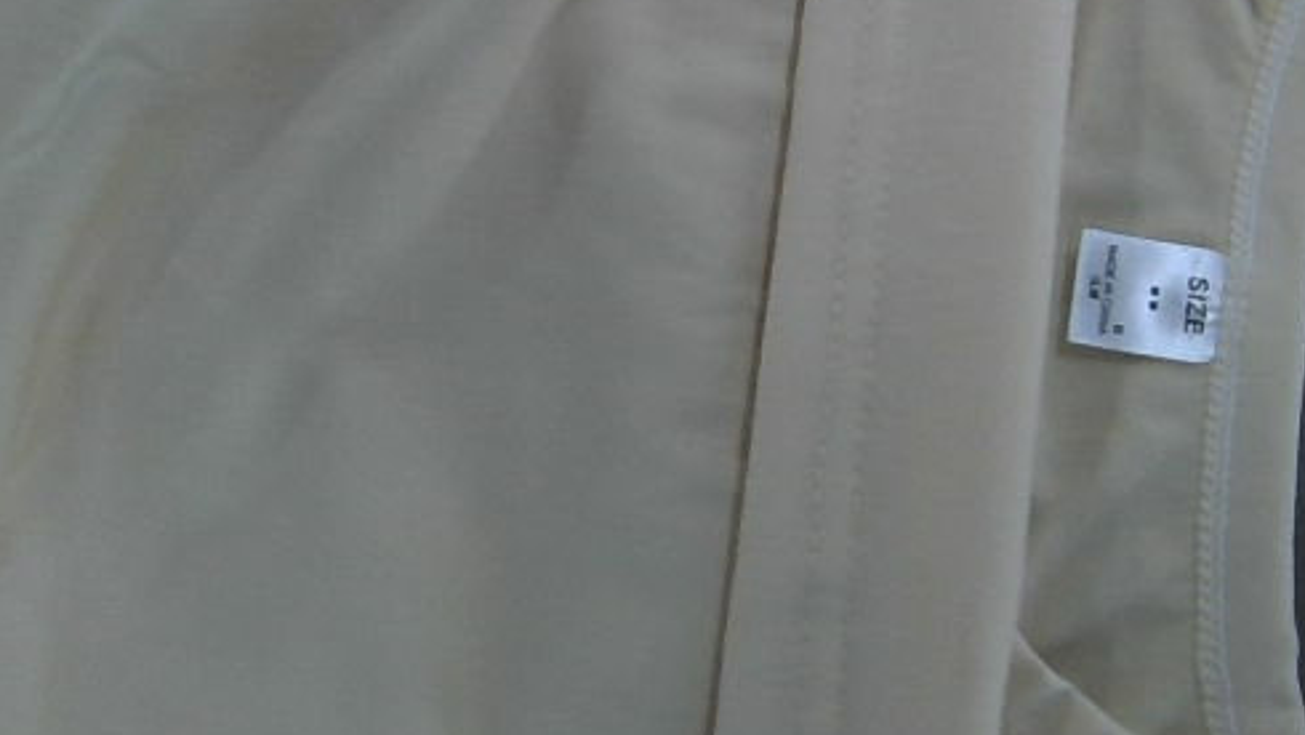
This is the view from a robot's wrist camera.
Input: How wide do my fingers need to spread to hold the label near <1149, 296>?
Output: Roughly 2.6cm
